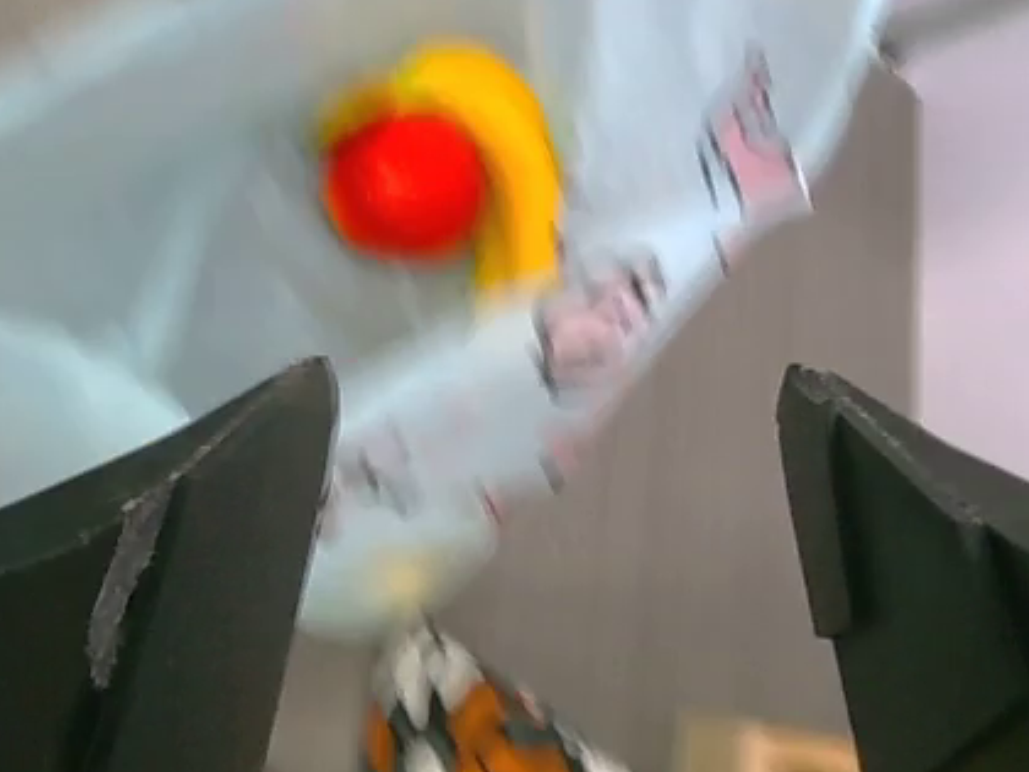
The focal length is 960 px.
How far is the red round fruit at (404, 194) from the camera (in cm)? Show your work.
Physical span: about 7.1 cm
Opposite edges: (404, 113), (404, 261)
Apparent span = 261 - 113 = 148 px
Distance from the camera = focal length * physical span / apparent span = 960 * 7.1 / 148 = 46.1 cm
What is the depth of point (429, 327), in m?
0.499
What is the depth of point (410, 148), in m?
0.433
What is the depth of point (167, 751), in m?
0.091
